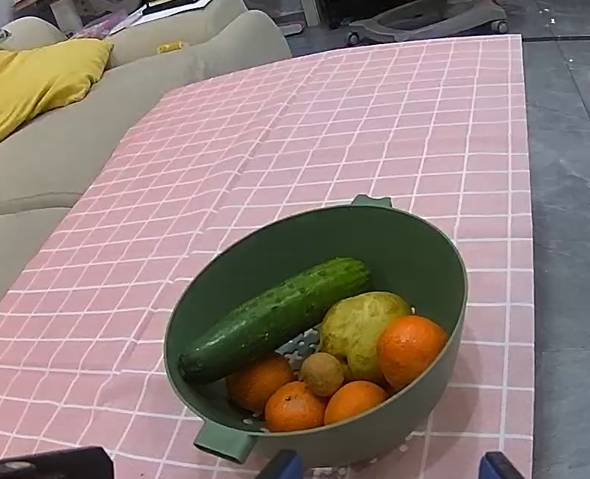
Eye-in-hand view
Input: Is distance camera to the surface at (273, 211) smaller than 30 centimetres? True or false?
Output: false
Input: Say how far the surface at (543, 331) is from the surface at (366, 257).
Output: about 59.4 centimetres
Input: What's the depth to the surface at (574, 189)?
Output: about 113.8 centimetres
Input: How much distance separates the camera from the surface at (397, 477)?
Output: about 31.3 centimetres
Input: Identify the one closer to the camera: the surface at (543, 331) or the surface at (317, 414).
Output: the surface at (317, 414)
